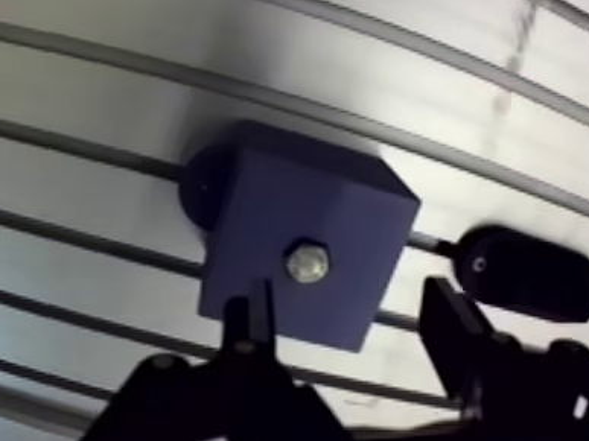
1. Jaw opening for the silvery hex-headed bolt @ [308, 265]? In centimetres, please. Round it.
2 centimeters
2. In this picture, how far from the camera is the blue block @ [282, 201]? In centimetres, please. Round it.
23 centimeters
3. How far apart are the blue block @ [282, 201] and the silvery hex-headed bolt @ [308, 265] in real space, point to point? In centimetres, please. Round it.
3 centimeters
4. From where this photo was taken, how far away is the silvery hex-headed bolt @ [308, 265]? In centimetres, please. Round it.
24 centimeters
